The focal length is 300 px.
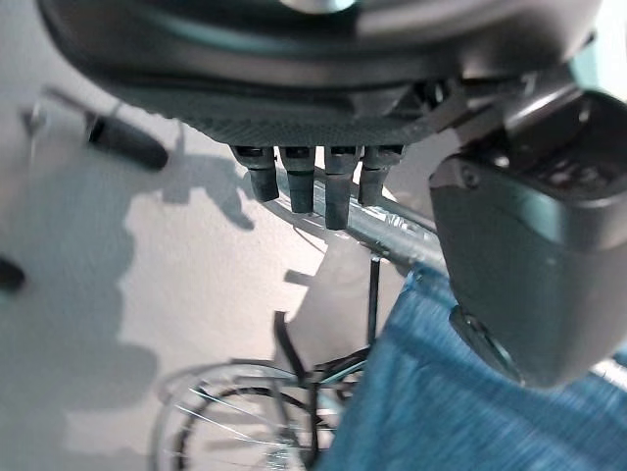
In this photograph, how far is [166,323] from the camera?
0.63 m

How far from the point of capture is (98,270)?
567 mm

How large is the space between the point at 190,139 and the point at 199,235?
7.30 inches

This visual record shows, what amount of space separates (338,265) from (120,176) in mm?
481

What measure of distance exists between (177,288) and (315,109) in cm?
65.0

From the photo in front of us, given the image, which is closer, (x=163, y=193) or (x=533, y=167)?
(x=533, y=167)

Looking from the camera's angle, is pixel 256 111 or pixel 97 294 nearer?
pixel 256 111

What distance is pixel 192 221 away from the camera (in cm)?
59.6

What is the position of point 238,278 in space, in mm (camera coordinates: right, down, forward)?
(-195, 70, 652)

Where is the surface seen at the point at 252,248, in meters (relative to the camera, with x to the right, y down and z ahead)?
(-0.163, 0.005, 0.647)

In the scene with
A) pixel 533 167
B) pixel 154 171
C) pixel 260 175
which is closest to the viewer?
pixel 533 167

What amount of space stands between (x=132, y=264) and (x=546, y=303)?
0.67 metres

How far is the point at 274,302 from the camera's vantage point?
69.5 cm

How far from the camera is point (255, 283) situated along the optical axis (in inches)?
26.27

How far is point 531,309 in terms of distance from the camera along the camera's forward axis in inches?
2.56

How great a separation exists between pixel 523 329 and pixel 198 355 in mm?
712

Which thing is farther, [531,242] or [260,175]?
[260,175]

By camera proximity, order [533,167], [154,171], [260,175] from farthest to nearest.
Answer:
[154,171], [260,175], [533,167]

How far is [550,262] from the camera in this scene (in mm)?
55

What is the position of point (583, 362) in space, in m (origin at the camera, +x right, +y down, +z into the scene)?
(0.062, 0.028, 0.071)

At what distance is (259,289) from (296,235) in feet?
0.49

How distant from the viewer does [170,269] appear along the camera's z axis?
60.7cm

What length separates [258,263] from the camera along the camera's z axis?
2.162 ft
